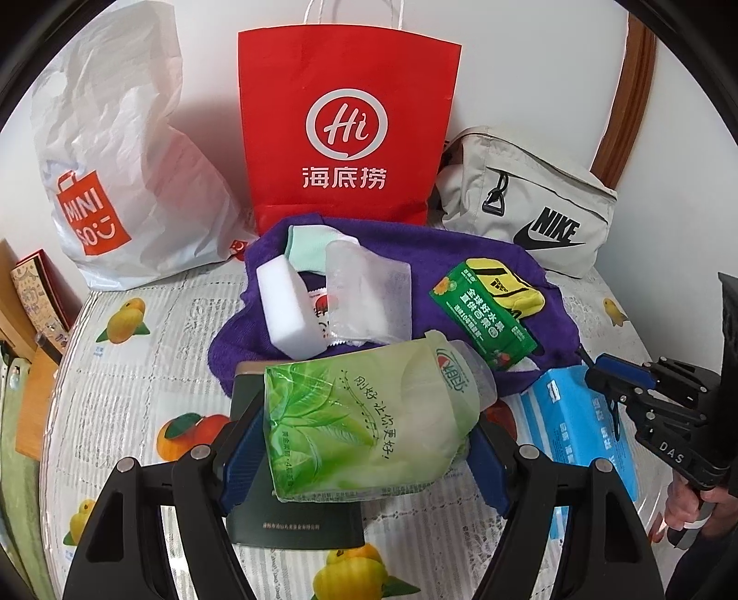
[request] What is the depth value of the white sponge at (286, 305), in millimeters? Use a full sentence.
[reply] The z-distance from the camera to the white sponge at (286, 305) is 213 mm.
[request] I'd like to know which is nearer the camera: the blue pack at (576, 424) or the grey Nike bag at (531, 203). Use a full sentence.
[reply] Of the blue pack at (576, 424) and the grey Nike bag at (531, 203), the camera is closer to the blue pack.
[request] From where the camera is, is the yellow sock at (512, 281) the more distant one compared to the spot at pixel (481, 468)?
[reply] yes
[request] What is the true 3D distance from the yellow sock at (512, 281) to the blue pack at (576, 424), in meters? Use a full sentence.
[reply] The yellow sock at (512, 281) and the blue pack at (576, 424) are 0.190 m apart.
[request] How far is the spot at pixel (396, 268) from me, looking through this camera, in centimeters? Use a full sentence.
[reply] From the viewpoint of this photo, the spot at pixel (396, 268) is 28.3 cm away.
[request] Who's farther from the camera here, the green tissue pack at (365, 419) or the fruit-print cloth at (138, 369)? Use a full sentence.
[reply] Checking the green tissue pack at (365, 419) against the fruit-print cloth at (138, 369), the farther from the camera turns out to be the fruit-print cloth.
